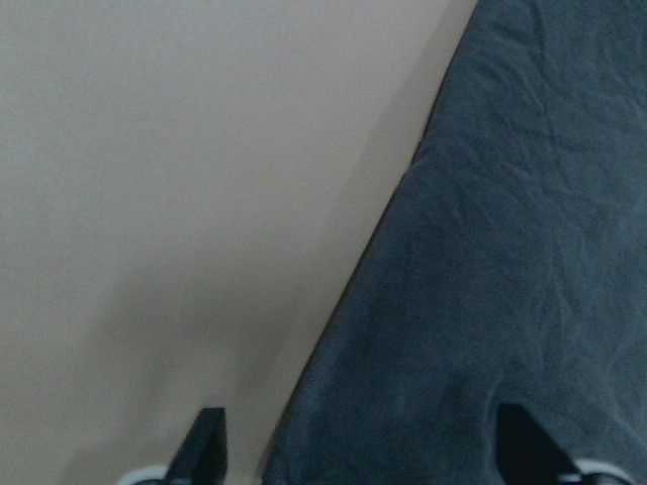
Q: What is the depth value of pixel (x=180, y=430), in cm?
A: 15.1 centimetres.
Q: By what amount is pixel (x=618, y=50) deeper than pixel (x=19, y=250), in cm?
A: 14.1 centimetres.
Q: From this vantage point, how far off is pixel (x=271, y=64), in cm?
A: 17.1 centimetres.
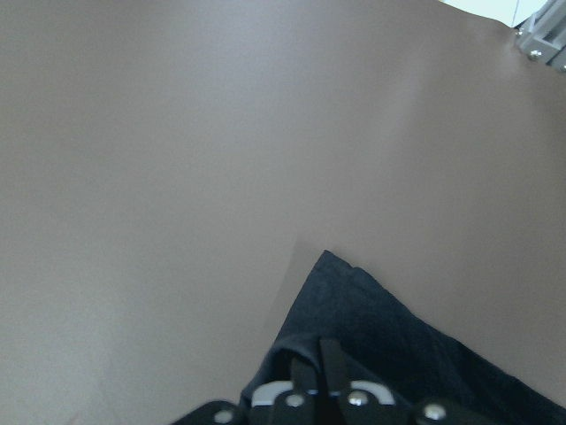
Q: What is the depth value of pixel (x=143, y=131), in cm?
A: 27.3 centimetres.
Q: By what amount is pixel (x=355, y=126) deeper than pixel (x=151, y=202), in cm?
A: 4.1 centimetres.
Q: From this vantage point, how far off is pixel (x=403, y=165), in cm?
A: 27.8 centimetres.
